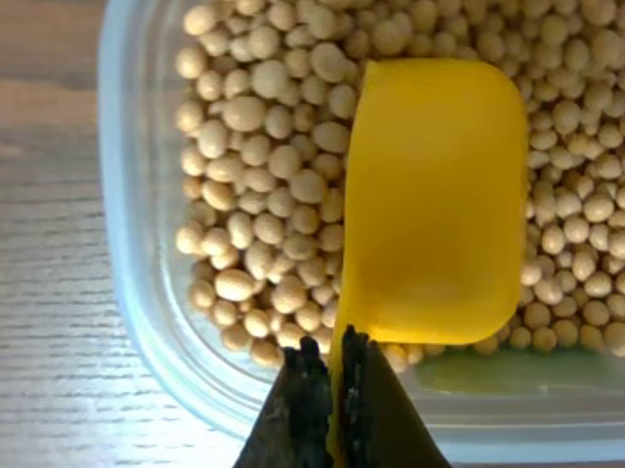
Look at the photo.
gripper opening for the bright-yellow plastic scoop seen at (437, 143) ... 0.04 metres
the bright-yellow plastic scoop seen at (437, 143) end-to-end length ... 0.06 metres
